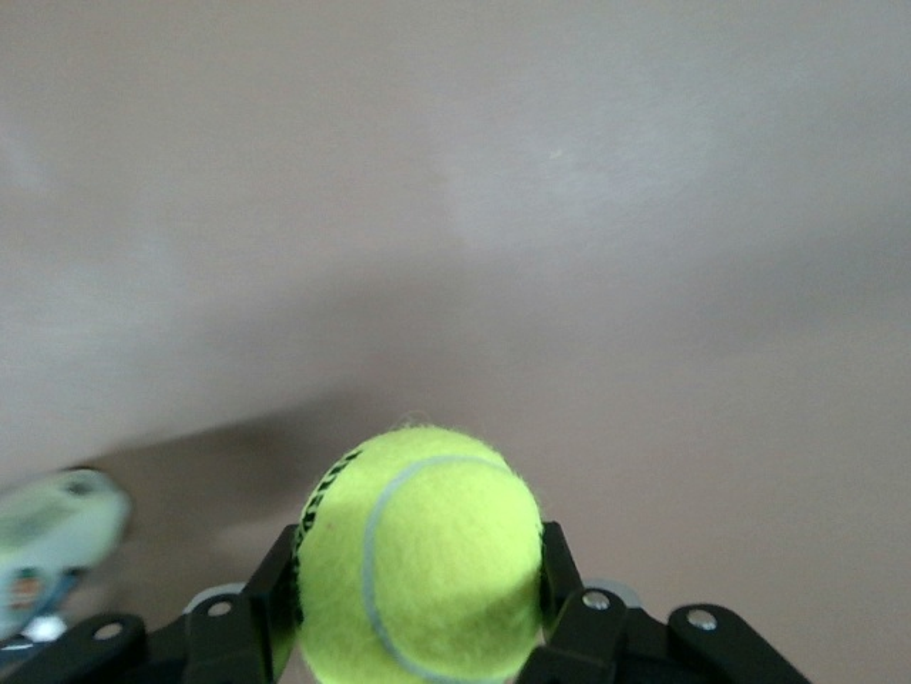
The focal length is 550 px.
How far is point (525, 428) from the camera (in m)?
0.406
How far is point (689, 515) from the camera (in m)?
0.419
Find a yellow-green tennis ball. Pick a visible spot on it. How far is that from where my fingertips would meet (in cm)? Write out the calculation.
Where the fingertips would meet: pixel (422, 545), depth: about 16.4 cm
Yellow-green tennis ball: pixel (419, 540), depth: about 12.2 cm
Ahead = object depth - fingertip depth = 12.2 - 16.4 = -4.2 cm
Right of the fingertips: about 0.2 cm
Down from the fingertips: about -1.6 cm
Distance = sqrt(ahead^2 + right^2 + down^2) = sqrt((-4.2)^2 + 0.2^2 + (-1.6)^2) = 4.5 cm
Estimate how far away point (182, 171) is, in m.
0.372
